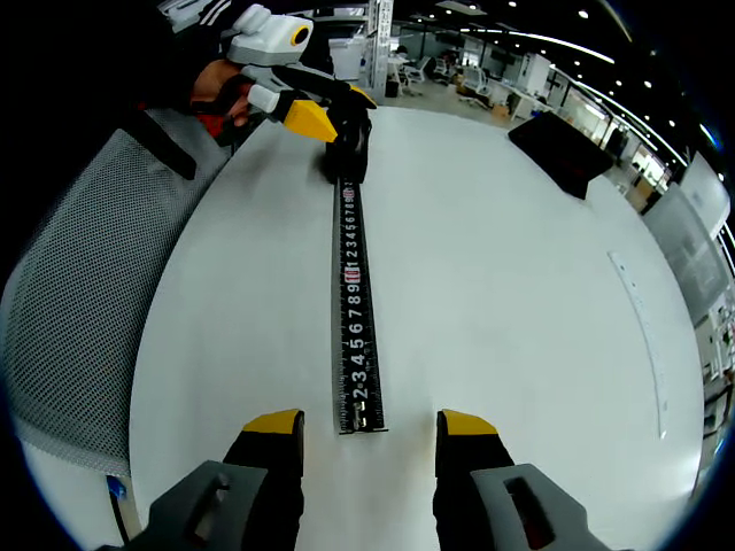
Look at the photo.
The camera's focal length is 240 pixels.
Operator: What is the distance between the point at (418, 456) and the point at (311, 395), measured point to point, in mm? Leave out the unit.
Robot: 74
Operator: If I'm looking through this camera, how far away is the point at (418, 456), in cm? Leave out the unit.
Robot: 11.8
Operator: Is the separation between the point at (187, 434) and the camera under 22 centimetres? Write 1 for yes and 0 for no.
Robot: 1
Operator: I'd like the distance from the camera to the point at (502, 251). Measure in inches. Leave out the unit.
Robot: 8.0
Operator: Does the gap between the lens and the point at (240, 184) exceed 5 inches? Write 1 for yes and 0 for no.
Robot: 1
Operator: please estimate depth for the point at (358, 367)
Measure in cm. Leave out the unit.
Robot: 13.7
